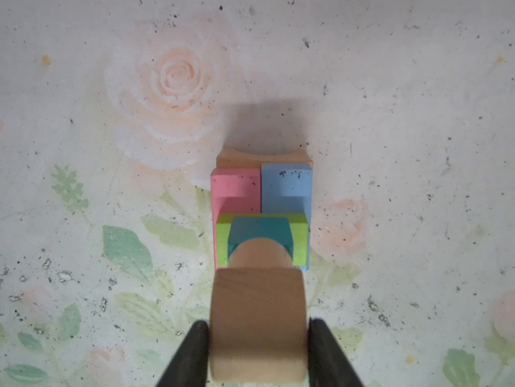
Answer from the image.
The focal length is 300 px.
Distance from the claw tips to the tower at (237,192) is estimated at 3 inches.
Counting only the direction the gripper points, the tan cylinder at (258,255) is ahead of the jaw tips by 1 inch.
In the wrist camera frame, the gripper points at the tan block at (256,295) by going up.
